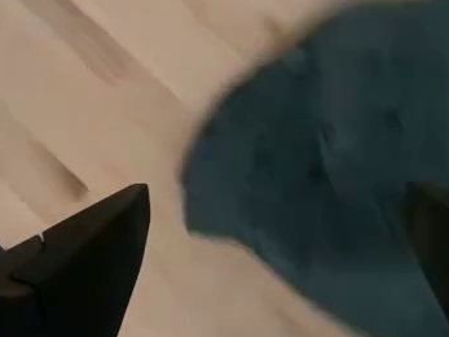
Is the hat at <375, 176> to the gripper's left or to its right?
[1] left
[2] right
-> 2
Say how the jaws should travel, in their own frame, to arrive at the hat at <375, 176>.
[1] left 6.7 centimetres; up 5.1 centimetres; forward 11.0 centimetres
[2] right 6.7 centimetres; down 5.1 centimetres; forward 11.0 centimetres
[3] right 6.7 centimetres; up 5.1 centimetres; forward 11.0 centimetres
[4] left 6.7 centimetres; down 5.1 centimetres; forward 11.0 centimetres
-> 2
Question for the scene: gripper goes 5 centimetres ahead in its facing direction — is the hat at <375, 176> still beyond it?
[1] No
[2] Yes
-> 2
